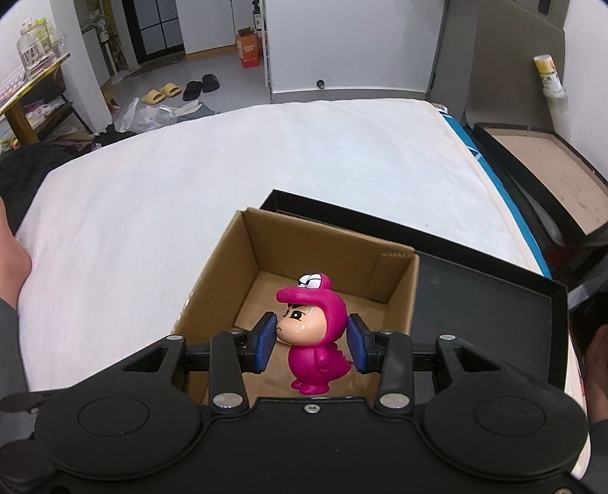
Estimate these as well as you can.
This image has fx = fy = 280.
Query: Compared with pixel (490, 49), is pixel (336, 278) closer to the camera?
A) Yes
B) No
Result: A) Yes
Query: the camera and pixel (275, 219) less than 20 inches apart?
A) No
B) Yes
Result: B) Yes
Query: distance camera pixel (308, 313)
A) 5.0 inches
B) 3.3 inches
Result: A) 5.0 inches
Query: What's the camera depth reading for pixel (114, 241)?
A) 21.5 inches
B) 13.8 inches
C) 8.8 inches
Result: B) 13.8 inches
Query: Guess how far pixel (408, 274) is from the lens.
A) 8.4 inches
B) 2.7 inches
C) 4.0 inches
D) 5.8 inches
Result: A) 8.4 inches
